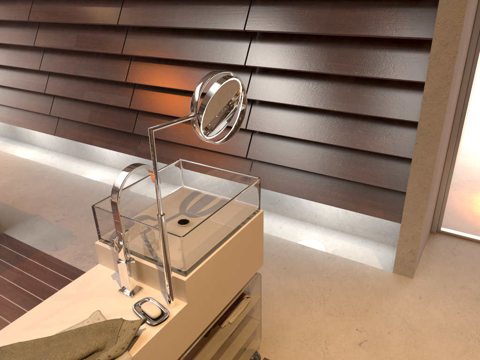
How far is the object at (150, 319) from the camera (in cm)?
109.4
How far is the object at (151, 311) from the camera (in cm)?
109.2
